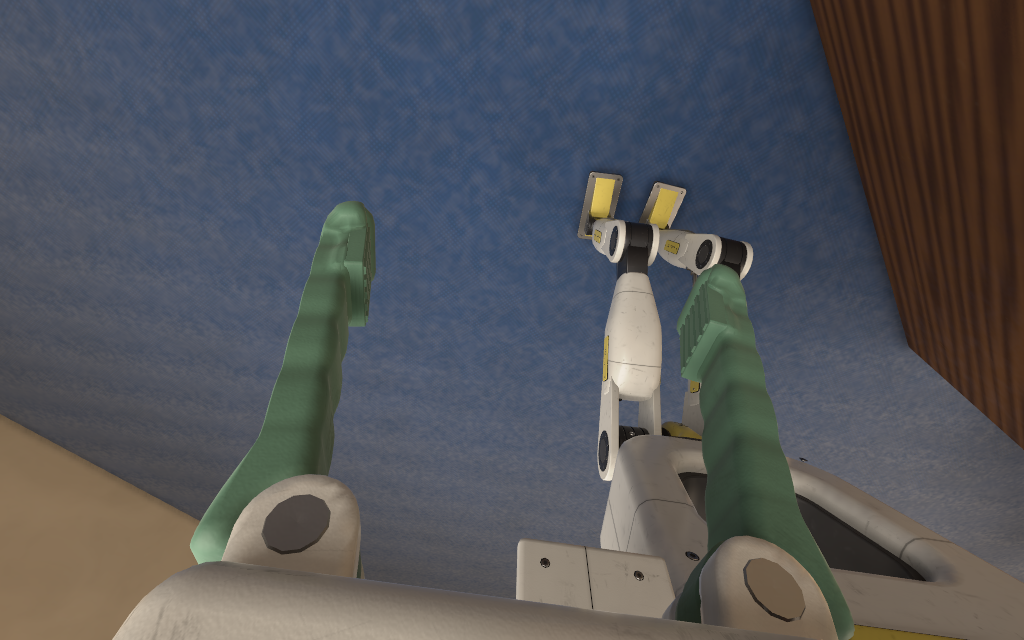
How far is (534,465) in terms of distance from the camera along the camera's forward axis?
2.23 meters

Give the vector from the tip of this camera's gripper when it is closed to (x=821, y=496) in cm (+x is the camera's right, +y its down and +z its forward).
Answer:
(41.9, 26.5, 42.6)

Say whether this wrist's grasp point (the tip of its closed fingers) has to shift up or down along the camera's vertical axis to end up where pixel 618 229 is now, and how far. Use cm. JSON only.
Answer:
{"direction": "up", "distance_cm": 17.4}

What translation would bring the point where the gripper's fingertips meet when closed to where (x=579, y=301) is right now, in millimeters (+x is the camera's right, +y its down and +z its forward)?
(247, -50, 1475)

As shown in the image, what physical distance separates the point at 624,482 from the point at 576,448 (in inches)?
64.63

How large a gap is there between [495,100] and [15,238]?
1.88 m

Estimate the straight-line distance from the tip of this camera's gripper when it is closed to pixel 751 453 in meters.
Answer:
0.10

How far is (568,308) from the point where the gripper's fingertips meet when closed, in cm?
151.1

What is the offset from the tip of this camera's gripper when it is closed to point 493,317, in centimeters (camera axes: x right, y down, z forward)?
(-8.2, 1.1, 153.9)

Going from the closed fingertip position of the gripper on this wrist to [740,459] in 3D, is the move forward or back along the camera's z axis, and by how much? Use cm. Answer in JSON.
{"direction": "back", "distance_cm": 7.8}

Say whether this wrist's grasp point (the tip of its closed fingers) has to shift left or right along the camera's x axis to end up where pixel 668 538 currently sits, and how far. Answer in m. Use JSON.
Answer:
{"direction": "right", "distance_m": 0.139}

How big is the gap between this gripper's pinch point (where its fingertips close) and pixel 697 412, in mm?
791

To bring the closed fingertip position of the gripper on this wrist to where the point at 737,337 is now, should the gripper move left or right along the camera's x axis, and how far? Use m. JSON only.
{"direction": "right", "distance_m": 0.062}

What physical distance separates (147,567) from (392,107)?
284.3cm

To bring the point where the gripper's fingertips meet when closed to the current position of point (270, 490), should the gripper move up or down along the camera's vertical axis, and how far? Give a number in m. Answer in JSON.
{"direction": "down", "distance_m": 0.048}

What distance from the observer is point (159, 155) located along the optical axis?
55.88 inches

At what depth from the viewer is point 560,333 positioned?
5.713 ft

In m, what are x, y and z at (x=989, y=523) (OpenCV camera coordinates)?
(2.523, 1.075, 2.297)

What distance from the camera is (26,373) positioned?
80.40 inches

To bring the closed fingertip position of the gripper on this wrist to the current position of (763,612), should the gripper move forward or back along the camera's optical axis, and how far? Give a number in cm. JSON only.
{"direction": "back", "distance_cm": 10.9}
